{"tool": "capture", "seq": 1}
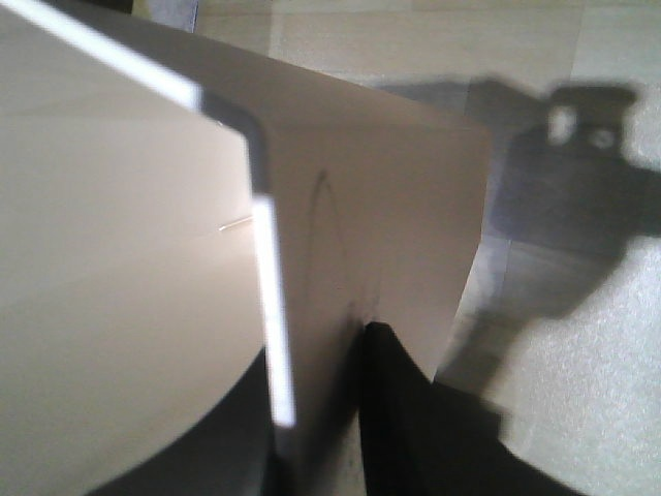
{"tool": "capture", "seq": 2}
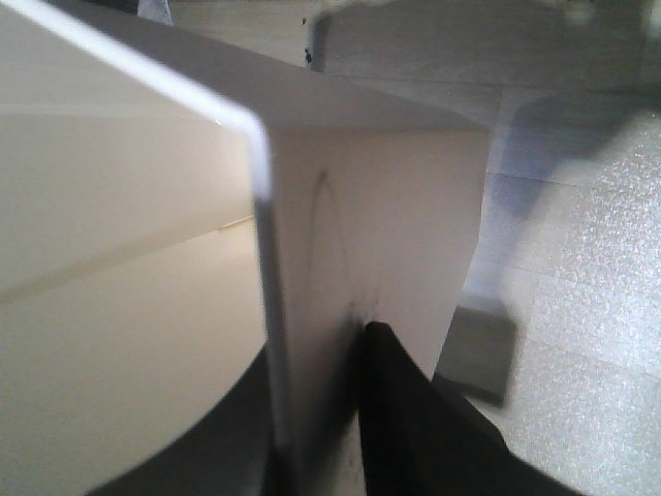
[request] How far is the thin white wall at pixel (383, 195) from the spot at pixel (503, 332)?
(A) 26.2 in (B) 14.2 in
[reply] A
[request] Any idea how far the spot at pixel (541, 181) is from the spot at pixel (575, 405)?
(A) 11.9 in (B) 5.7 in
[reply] A
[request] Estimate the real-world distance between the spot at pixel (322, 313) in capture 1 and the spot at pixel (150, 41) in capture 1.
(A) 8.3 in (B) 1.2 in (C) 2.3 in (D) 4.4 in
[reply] C
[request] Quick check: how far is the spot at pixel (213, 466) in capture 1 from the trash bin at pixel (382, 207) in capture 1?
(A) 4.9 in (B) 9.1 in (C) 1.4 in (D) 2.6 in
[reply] D
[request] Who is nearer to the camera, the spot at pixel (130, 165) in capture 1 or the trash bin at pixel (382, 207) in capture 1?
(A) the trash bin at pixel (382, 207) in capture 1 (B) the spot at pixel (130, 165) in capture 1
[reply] A
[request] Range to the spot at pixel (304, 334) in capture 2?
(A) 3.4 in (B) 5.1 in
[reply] A
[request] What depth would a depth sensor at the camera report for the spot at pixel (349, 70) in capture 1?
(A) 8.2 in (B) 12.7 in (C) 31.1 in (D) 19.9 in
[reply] C
